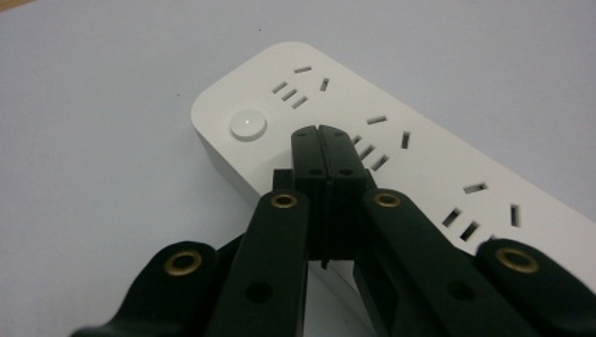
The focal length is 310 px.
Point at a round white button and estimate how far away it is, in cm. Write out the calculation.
Pixel: (248, 127)
Edges: (235, 137), (260, 112)
Apparent size = sqrt((260 - 235)^2 + (137 - 112)^2) = 35 px
True size: about 1.4 cm
Distance = focal length * true size / apparent size = 310 * 1.4 / 35 = 12.4 cm
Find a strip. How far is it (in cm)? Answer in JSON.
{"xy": [422, 162], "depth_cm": 10.8}
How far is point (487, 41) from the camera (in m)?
0.183
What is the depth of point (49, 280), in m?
0.129
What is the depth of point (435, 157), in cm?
10.8
